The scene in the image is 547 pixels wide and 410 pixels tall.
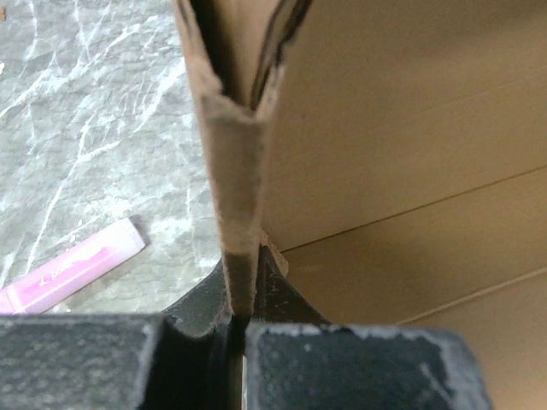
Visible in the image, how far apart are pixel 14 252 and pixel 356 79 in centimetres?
22.7

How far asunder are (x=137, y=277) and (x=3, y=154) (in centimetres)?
13.0

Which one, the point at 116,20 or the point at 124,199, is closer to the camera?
the point at 124,199

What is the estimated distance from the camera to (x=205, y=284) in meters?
0.099

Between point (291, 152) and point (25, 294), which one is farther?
point (25, 294)

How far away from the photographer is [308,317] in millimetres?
79

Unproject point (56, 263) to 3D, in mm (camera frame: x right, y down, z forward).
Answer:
(-124, 33, 208)

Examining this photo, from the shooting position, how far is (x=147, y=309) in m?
0.216

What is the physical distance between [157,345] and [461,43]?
0.459 feet

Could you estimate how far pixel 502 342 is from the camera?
20.0cm

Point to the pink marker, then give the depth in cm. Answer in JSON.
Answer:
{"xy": [46, 275], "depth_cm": 20.6}

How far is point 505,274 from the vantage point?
210 mm

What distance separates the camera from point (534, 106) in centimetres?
17.5

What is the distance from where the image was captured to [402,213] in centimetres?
21.9

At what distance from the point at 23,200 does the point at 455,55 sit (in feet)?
0.840

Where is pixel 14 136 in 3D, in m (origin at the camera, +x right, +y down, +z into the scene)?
(-0.179, -0.047, 0.251)

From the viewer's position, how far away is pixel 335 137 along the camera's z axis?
14.8 cm

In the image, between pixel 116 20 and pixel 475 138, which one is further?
pixel 116 20
